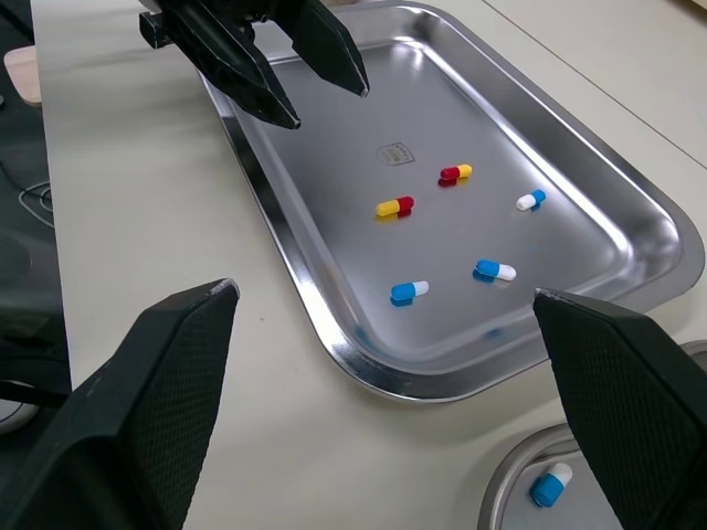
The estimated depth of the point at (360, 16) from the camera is 13.2 in.
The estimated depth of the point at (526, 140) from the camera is 11.4 in.
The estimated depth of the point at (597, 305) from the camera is 3.3 in.
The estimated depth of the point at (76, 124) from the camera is 10.8 in.
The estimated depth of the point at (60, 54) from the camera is 12.6 in.
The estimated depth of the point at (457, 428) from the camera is 6.9 in.
